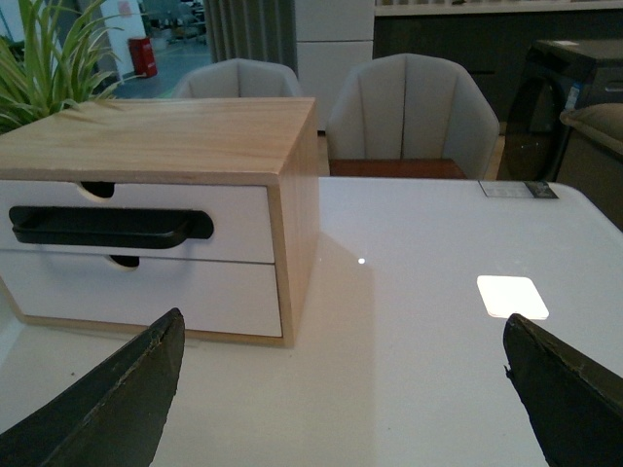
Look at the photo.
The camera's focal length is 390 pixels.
Compute the real length of the handle. (Unit: centimeters) No need to be exact. Answer in JSON.
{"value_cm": 19}
